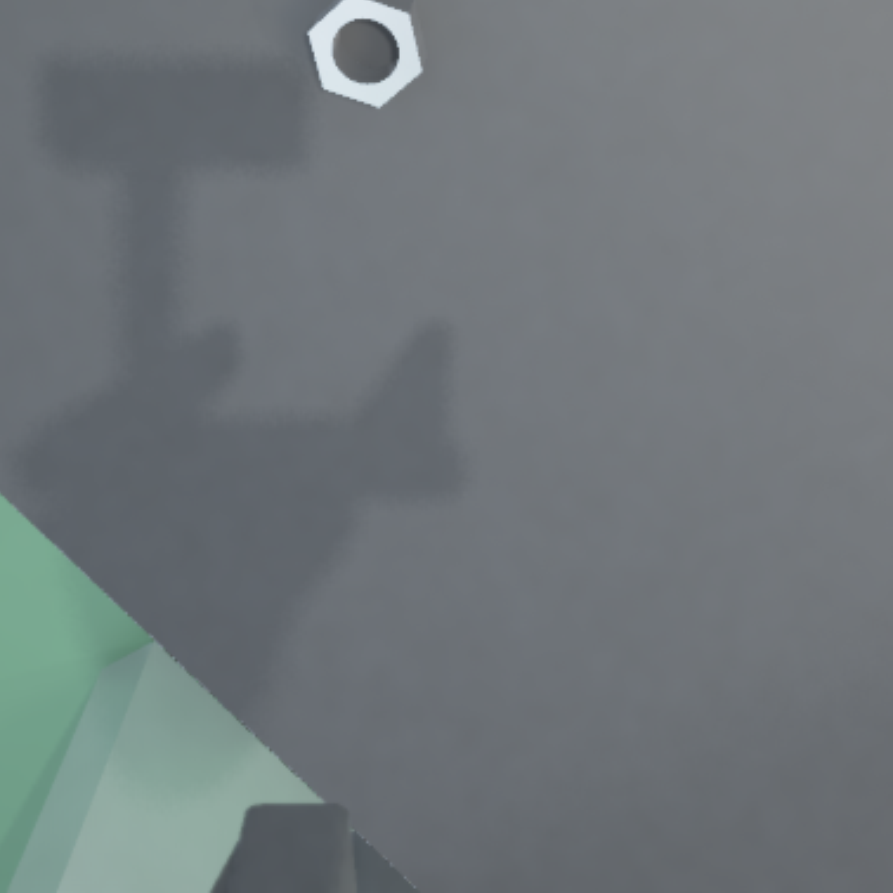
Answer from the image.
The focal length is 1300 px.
**What's the distance from the claw tips to the point at (294, 582)?
a. 0.34 metres
b. 0.16 metres**
a. 0.34 metres

**aligned with the point at (617, 81) within 0.04 metres?
a. Yes
b. No**
a. Yes

**In the approach direction, what's the distance between the fingertips and the nut?
a. 0.08 metres
b. 0.14 metres
c. 0.25 metres**
c. 0.25 metres

**Relative to my fingertips, how far to the side is the nut?
a. right: 0.05 metres
b. left: 0.05 metres**
b. left: 0.05 metres

**How much do the fingers need to go left or right to get in line with the point at (116, 268)?
a. left: 0.12 metres
b. right: 0.12 metres**
a. left: 0.12 metres

**Along the gripper's pointing direction, how far is the fingertip plane from the point at (617, 81)?
a. 0.88 metres
b. 0.26 metres
c. 0.48 metres**
b. 0.26 metres

